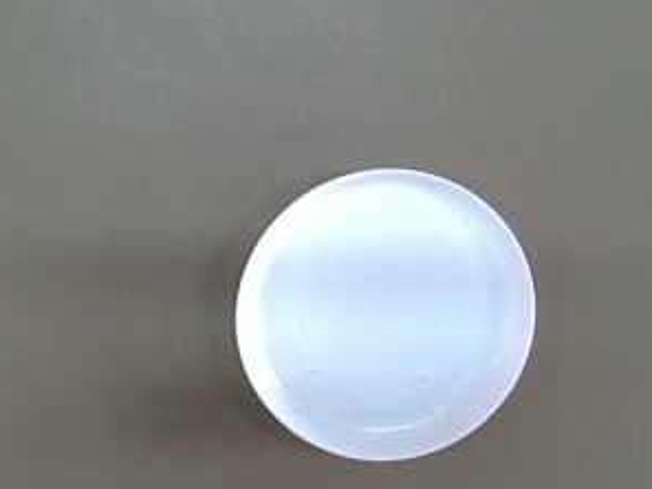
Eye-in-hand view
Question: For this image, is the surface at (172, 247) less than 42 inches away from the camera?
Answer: Yep.

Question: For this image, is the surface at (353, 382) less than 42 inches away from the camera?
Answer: Yep.

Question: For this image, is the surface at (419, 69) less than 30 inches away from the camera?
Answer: Yep.

